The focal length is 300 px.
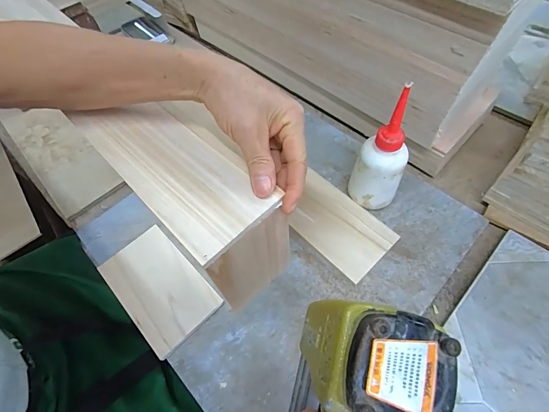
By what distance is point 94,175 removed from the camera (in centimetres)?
47.8

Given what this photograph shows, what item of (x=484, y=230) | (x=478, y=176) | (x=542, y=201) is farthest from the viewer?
(x=478, y=176)

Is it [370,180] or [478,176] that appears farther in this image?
[478,176]

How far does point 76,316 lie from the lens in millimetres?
417

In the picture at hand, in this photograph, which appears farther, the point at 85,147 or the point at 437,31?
the point at 85,147

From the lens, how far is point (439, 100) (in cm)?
35.0

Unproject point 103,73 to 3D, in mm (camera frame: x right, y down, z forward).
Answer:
(-147, -114, 260)

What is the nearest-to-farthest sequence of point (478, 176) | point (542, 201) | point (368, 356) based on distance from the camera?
1. point (368, 356)
2. point (542, 201)
3. point (478, 176)

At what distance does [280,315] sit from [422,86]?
31.6cm

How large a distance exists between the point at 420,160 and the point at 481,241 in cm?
13.4

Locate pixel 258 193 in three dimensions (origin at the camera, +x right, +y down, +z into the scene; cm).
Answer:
(-1.3, -1.0, 24.7)

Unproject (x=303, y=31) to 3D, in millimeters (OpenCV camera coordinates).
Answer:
(42, -256, 443)

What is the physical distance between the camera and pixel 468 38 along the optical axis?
0.29 metres

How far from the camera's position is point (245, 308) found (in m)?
0.36

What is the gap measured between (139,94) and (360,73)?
0.29 metres

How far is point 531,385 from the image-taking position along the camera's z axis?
0.29 metres

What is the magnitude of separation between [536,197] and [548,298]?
115mm

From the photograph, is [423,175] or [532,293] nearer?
[532,293]

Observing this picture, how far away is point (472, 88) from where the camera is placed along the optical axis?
44.1 cm

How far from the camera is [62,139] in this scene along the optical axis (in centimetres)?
53.0

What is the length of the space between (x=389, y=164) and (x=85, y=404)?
17.99 inches

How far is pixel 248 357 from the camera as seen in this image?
0.33 meters

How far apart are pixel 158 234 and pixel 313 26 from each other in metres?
0.36
